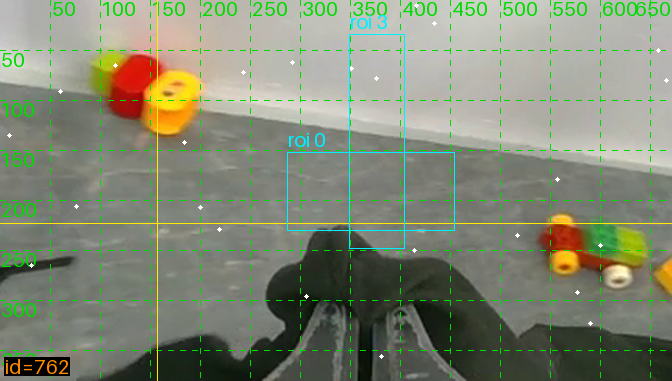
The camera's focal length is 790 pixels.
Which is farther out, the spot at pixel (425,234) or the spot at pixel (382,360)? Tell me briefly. The spot at pixel (425,234), by depth.
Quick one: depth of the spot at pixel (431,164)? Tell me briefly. Close to 85.1 centimetres.
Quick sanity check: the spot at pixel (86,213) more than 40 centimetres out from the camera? yes
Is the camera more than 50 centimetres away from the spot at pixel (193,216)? yes
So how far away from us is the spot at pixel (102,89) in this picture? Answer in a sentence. It's 76.7 centimetres away.
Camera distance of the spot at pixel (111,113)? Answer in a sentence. The depth is 76.3 centimetres.
